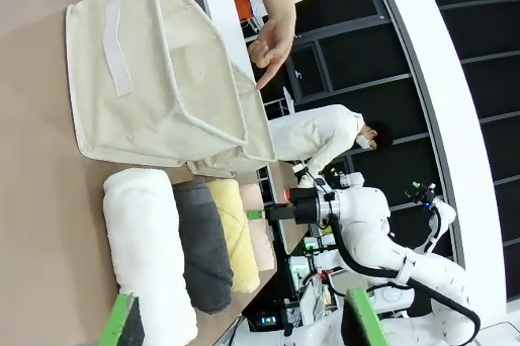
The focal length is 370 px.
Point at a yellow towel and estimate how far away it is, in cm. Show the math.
Pixel: (225, 190)
Edge pixels: (222, 180), (249, 291)
Span in the image = sqrt((249 - 222)**2 + (291 - 180)**2) = 114 px
Real span ~ 21.9 cm
Distance from the camera = focal length * real span / span in the image = 370 * 21.9 / 114 = 71.1 cm
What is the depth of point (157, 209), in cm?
39.8
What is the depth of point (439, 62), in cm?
336.6
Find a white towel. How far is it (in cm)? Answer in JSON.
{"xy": [142, 219], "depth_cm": 38.7}
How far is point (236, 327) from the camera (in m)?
1.11
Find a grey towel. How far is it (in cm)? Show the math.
Pixel: (207, 271)
Edge pixels: (189, 181), (215, 312)
Span in the image = sqrt((215 - 189)**2 + (312 - 181)**2) = 134 px
Real span ~ 20.4 cm
Distance from the camera = focal length * real span / span in the image = 370 * 20.4 / 134 = 56.3 cm
